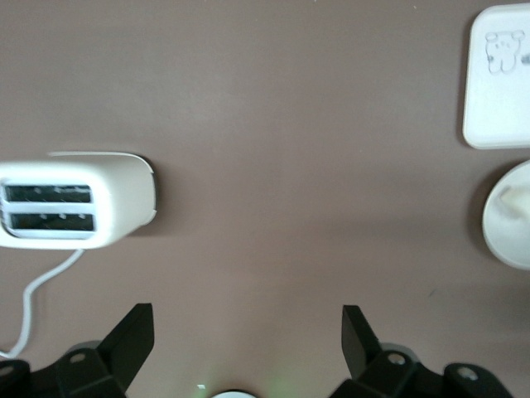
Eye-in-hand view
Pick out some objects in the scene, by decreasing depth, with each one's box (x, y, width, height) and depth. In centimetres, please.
1. white round object: [483, 161, 47, 108]; 58.0 cm
2. white rectangular tray: [463, 3, 67, 146]; 54.5 cm

